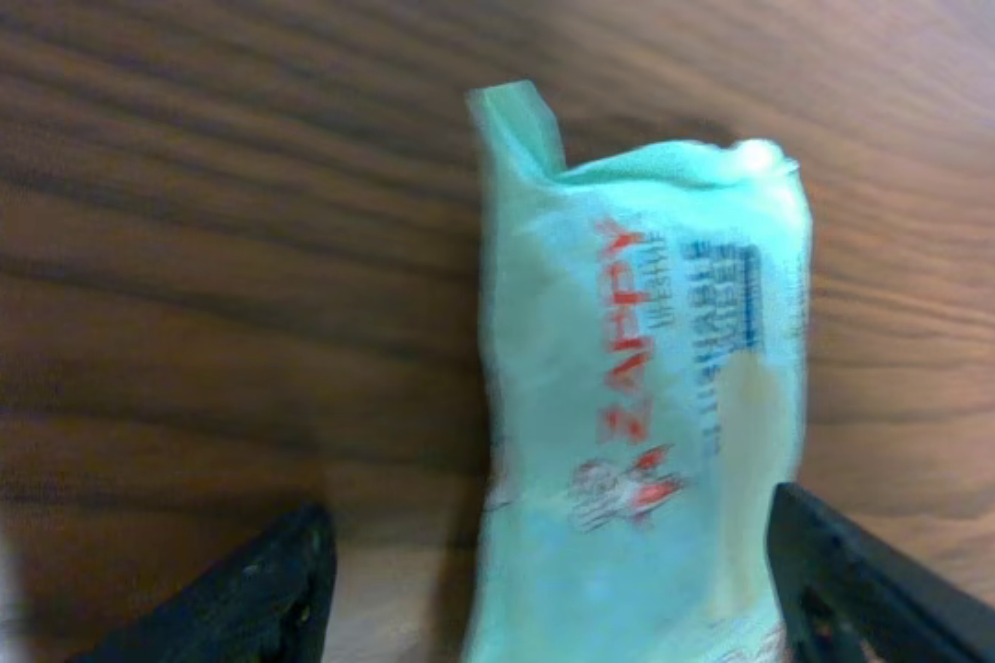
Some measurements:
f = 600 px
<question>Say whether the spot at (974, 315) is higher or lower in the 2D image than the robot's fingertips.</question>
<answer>higher</answer>
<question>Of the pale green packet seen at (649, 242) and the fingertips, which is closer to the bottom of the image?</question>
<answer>the fingertips</answer>
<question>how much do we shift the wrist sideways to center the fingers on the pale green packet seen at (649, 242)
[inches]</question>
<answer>right 0.7 in</answer>
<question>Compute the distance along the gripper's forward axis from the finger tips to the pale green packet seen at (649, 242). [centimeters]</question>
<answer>2.1 cm</answer>
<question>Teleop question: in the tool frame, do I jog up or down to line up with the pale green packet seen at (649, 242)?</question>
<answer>up</answer>
